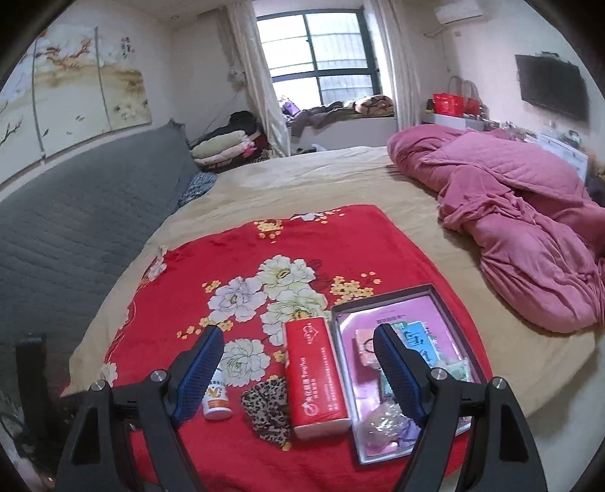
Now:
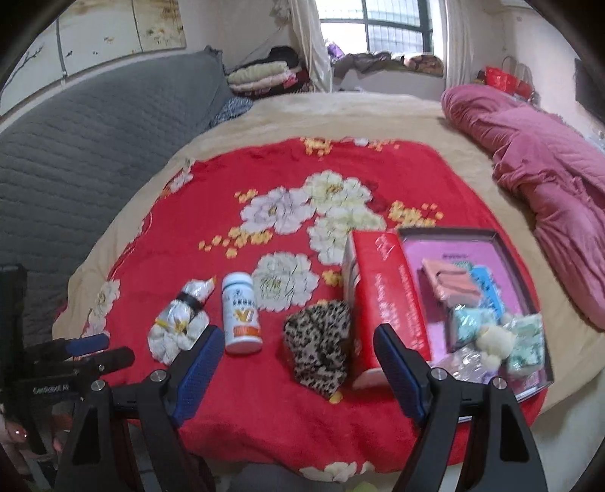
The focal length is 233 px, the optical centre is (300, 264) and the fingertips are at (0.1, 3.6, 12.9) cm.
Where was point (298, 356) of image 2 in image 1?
[253, 419]
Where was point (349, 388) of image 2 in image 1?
[296, 439]
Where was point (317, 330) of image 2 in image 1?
[264, 401]
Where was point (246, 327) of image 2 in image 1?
[217, 400]
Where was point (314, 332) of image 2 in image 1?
[262, 402]
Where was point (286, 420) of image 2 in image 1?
[251, 464]
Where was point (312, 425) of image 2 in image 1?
[271, 467]
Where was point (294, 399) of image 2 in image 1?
[256, 450]
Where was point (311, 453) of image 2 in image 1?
[272, 487]
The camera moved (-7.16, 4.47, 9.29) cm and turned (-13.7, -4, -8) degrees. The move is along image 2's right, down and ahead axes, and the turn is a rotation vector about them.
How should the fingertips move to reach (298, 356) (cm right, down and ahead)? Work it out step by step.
In image 1: (253, 419)
Lens distortion: too large to triangulate
Depth by eye ≈ 23.7 cm
Right of the camera ≈ -0.2 cm
Down from the camera ≈ 9.9 cm
From the fingertips = (right, down, depth) − fingertips = (-0.2, 9.9, 23.7) − (0.1, 3.6, 12.9) = (-0.3, 6.3, 10.8) cm
Between the fingers? no
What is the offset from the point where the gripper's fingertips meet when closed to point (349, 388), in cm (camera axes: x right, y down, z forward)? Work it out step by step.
In image 1: (296, 439)
Lens distortion: too large to triangulate
Depth by eye ≈ 23.1 cm
Right of the camera ≈ 5.5 cm
Down from the camera ≈ 14.0 cm
From the fingertips = (right, down, depth) − fingertips = (5.5, 14.0, 23.1) − (0.1, 3.6, 12.9) = (5.4, 10.4, 10.2) cm
Between the fingers? no
